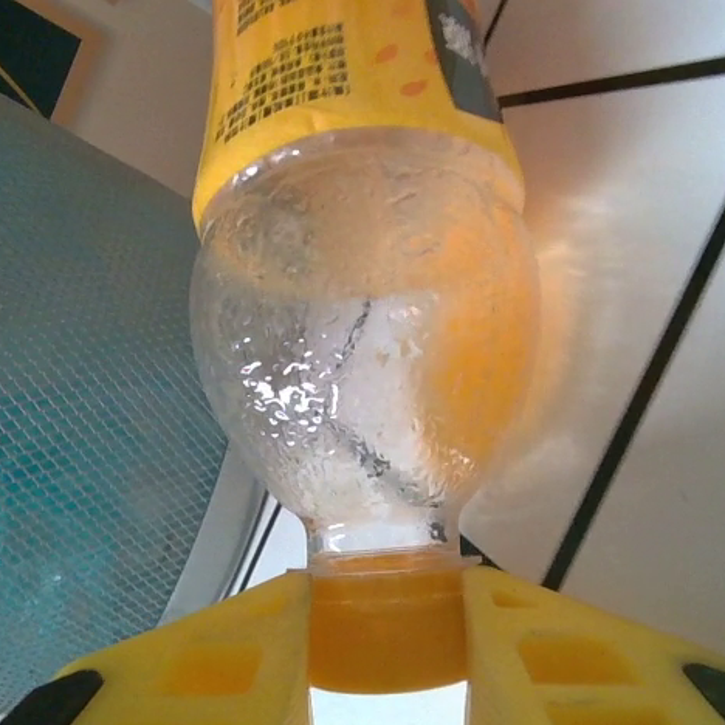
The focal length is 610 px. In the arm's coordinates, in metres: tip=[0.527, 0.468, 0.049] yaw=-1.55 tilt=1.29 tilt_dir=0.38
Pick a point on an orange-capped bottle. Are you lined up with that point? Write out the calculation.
Orange-capped bottle: pixel (366, 358)
Going straight down, the gripper lands at: (508, 633)
Gap right in the image ≈ 0.024 m, after correcting for the viewing angle (in raw pixels, the point is left of the landing spot)
Gap up in the image ≈ 0.020 m
Image right, in the arm's axes = (cos(yaw), sin(yaw)) = (cos(-1.55), sin(-1.55)) = (0.021, -1.000)
Image up, in the arm's axes = (-sin(yaw), cos(yaw)) = (1.000, 0.021)
Move = gap right * image right + gap up * image up = 0.024 * (0.021, -1.000) + 0.020 * (1.000, 0.021) = (0.021, -0.024) m
Target = tip + move = (0.527, 0.468) + (0.021, -0.024) = (0.548, 0.444) m
Distance to move = sqrt(0.021^2 + (-0.024)^2) = 0.032 m
Lined up (within 0.02 m)? 0.032 >= 0.02, so no
